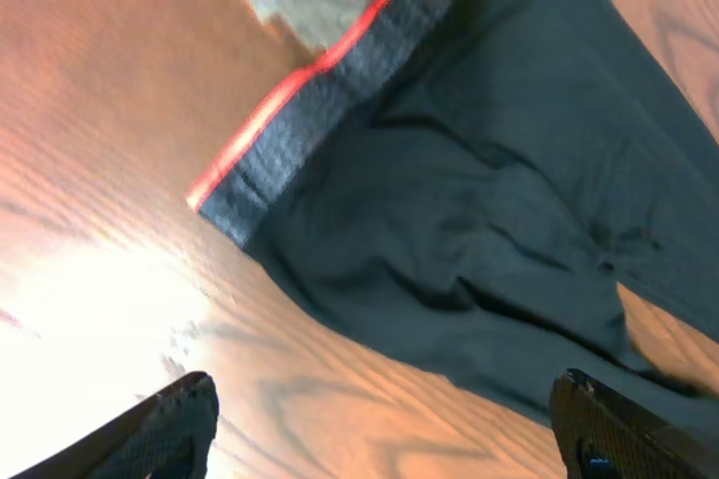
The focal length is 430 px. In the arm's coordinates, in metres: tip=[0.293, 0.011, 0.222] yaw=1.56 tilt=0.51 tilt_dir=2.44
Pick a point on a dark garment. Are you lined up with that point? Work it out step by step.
Dark garment: pixel (519, 181)
Going straight down, the gripper lands at: (274, 264)
Error right in the picture ~ 0.206 m
Error up in the picture ~ 0.067 m
Picture right, in the arm's axes = (cos(yaw), sin(yaw)) = (cos(1.56), sin(1.56)) = (0.011, 1.000)
Picture up, in the arm's axes = (-sin(yaw), cos(yaw)) = (-1.000, 0.011)
Move = error right * picture right + error up * picture up = 0.206 * (0.011, 1.000) + 0.067 * (-1.000, 0.011) = (-0.065, 0.207) m
Target = tip + move = (0.293, 0.011) + (-0.065, 0.207) = (0.228, 0.218) m
Distance to move = sqrt((-0.065)**2 + 0.207**2) = 0.217 m
Lined up (within 0.02 m)? 0.217 >= 0.02, so no
